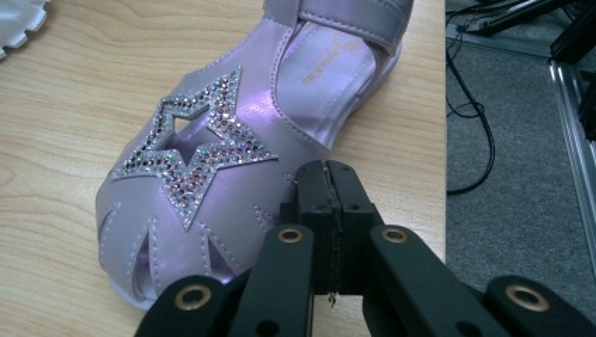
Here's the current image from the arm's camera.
1. Compute the norm of the vector from the grey floor at column 513, row 211 to the surface at column 190, row 136. Answer in m. Reply in plain English.
Straight-line distance, the grey floor at column 513, row 211 to the surface at column 190, row 136: 0.948 m.
2. what depth is the surface at column 574, row 296 at
Answer in m. Use a full sentence.
The photo places the surface at column 574, row 296 at a depth of 0.719 m.
3. What depth would a depth sensor at the camera report for the grey floor at column 513, row 211 in m? Use a full sentence.
The grey floor at column 513, row 211 is at a depth of 0.814 m.
4. Which one is farther, camera-wise: the surface at column 430, row 143 or the surface at column 224, row 104? Use a full sentence.
Comparing how far the surface at column 430, row 143 and the surface at column 224, row 104 are from the camera, the farther is the surface at column 430, row 143.
5. The surface at column 190, row 136 is it farther from camera than the surface at column 17, row 87? Reply YES or NO.
NO
